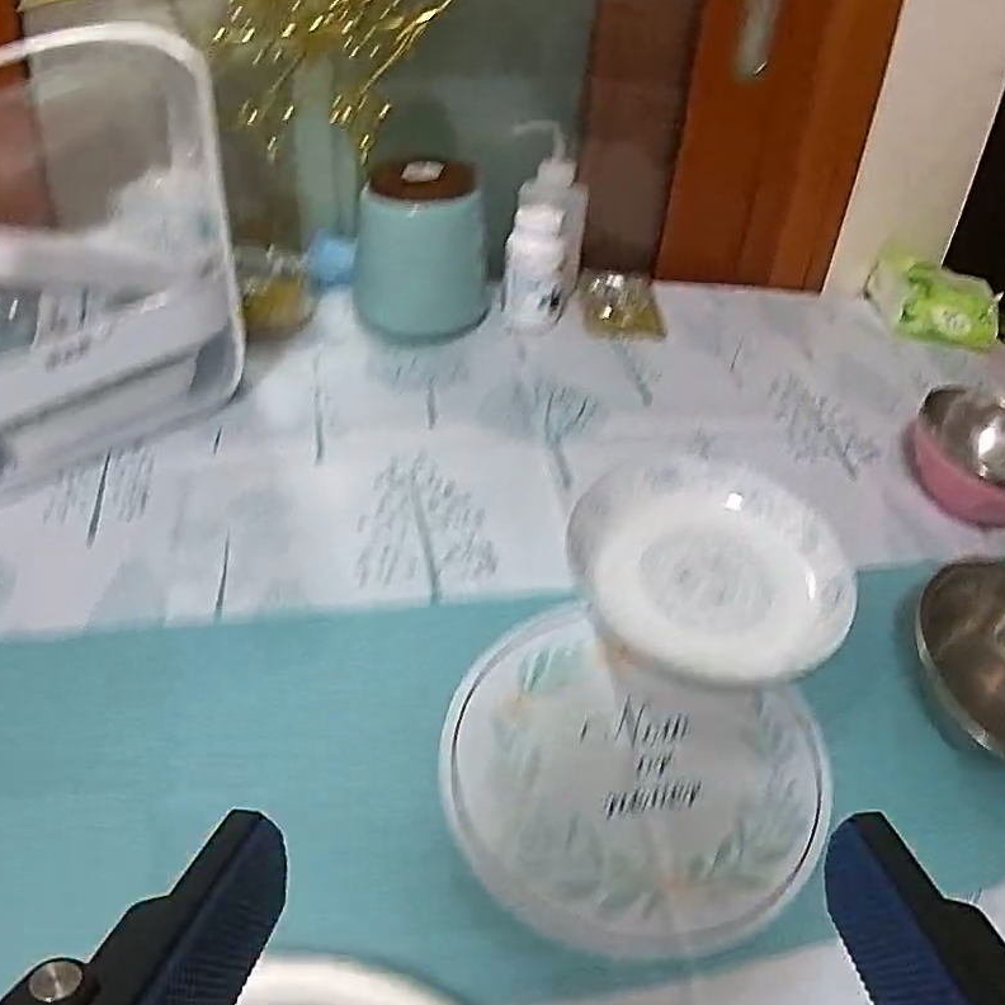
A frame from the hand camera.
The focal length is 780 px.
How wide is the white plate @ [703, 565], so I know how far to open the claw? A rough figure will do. 177 millimetres
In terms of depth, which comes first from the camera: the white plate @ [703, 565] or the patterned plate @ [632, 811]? The patterned plate
